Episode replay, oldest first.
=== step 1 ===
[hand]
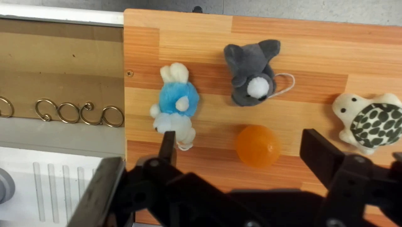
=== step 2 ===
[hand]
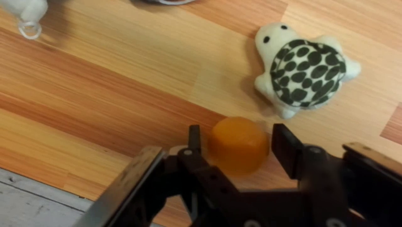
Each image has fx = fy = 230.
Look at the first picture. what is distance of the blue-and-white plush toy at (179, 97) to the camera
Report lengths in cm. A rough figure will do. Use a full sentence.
From where the picture was taken, the blue-and-white plush toy at (179, 97) is about 22 cm away.
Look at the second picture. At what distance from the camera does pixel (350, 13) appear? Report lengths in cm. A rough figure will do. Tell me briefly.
The depth of pixel (350, 13) is 17 cm.
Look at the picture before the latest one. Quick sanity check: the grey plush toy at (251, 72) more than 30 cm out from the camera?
No.
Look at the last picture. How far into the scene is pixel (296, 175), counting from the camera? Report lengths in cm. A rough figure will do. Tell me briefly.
Pixel (296, 175) has a depth from the camera of 14 cm.
